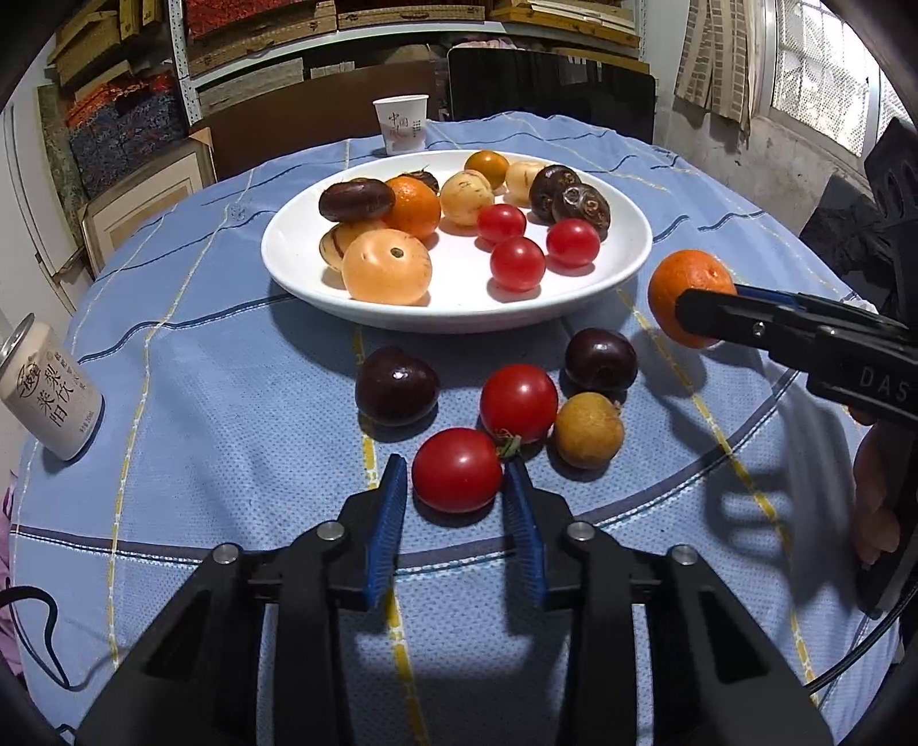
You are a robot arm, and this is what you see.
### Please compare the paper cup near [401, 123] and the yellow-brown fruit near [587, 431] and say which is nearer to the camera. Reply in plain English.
Should be the yellow-brown fruit.

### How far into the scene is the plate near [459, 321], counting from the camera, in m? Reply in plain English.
Depth: 0.134 m.

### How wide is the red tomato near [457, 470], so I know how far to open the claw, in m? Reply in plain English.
roughly 0.031 m

